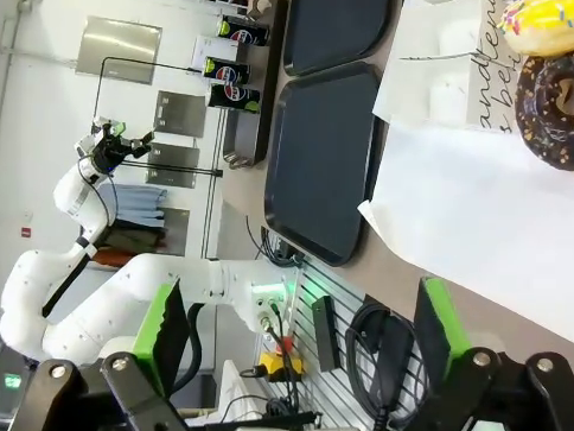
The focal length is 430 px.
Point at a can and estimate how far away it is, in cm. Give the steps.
Position in the image: (227, 71)
Edges: (204, 67), (249, 77)
Size in the image = sqrt((249 - 204)^2 + (77 - 67)^2) = 46 px
Actual size: about 11.4 cm
Distance = focal length * actual size / size in the image = 430 * 11.4 / 46 = 106.6 cm
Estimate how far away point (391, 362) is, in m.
0.622
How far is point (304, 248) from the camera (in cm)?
64.4
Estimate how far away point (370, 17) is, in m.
0.549
